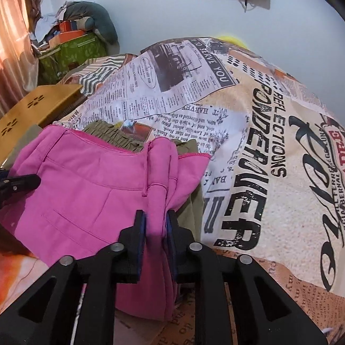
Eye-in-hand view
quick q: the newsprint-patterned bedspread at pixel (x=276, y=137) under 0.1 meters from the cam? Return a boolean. False
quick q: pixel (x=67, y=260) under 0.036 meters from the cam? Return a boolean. False
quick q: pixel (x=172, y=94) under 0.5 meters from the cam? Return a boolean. True
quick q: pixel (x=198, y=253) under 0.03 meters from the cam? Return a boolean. False
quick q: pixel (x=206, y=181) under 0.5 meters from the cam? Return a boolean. True
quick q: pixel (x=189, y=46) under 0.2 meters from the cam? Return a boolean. False
